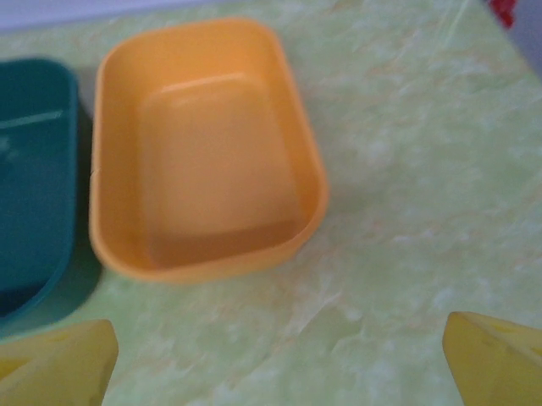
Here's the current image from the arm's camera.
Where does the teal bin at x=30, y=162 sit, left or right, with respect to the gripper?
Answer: left
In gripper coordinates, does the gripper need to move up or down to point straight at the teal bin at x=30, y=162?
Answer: down
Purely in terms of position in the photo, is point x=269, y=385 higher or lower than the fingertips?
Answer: lower
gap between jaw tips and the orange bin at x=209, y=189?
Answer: 221mm
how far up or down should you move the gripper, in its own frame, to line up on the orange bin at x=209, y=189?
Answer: down 42mm
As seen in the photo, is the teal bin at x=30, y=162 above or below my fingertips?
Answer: above
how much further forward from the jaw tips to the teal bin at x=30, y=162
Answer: 238mm
